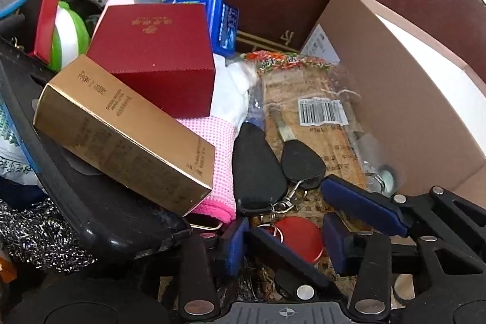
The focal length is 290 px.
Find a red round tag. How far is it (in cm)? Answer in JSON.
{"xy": [300, 239], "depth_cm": 15.1}
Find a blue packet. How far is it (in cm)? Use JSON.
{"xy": [226, 21], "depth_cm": 23.2}
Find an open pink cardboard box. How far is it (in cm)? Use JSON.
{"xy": [448, 107], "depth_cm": 16.0}
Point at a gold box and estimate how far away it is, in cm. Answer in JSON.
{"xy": [125, 130], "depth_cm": 9.5}
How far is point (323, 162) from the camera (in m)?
0.185
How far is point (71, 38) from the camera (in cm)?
13.8
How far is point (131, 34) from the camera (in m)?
0.128
